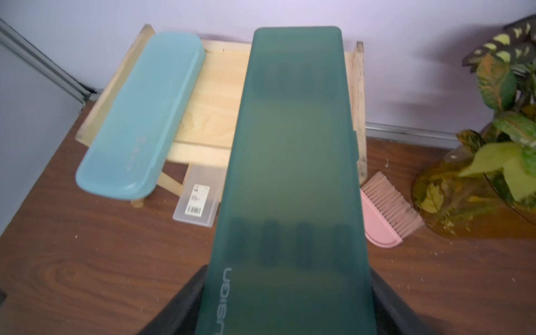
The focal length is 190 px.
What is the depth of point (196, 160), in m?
0.209
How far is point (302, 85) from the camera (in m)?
0.122
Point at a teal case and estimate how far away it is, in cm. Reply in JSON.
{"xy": [120, 169], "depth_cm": 19.9}
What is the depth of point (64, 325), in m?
0.340
